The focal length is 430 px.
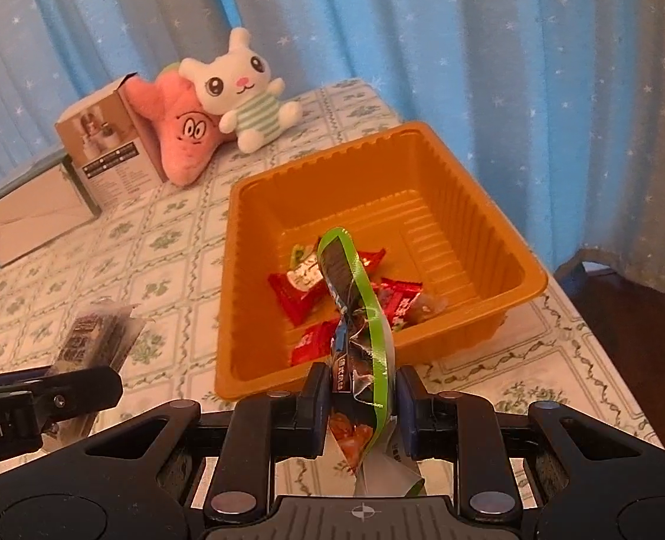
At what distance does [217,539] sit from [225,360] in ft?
0.77

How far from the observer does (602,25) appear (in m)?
0.69

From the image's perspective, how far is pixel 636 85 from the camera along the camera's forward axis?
2.501 ft

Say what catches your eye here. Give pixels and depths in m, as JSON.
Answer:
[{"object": "crumpled green-edged dark snack packet", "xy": [357, 309], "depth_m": 0.144}, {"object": "sesame packet", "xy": [98, 333], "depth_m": 0.183}]

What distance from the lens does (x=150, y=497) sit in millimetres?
56

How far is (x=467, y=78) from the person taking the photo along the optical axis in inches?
32.50

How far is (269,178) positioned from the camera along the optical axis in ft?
1.48

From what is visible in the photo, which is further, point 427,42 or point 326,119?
point 427,42

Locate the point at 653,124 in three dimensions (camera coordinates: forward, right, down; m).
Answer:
(0.790, 0.740, -0.343)

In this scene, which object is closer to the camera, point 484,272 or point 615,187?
point 484,272

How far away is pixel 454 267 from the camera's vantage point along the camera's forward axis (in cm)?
36.1

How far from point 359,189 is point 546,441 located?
40.5 cm

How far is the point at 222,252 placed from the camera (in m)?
0.48

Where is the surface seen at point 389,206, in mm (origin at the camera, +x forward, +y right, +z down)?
(451, 58, -65)

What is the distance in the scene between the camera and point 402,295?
0.32 m

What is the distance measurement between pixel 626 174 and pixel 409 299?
95.7cm

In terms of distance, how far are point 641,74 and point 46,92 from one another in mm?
1391

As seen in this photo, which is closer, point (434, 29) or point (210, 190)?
point (210, 190)
